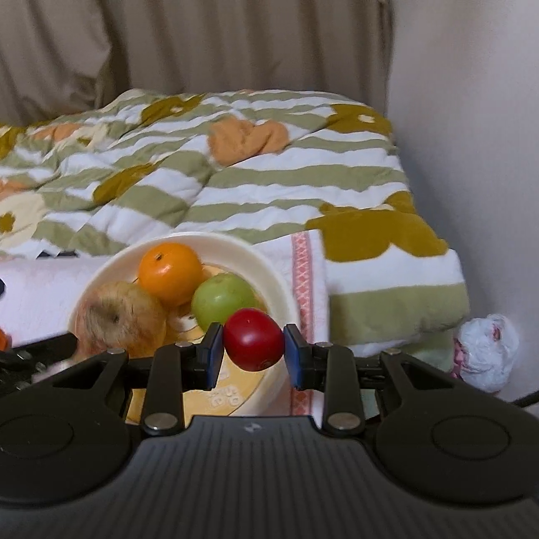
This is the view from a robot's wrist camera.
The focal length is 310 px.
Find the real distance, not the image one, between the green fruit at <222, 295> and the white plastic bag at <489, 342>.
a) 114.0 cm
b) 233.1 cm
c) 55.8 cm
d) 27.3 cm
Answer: c
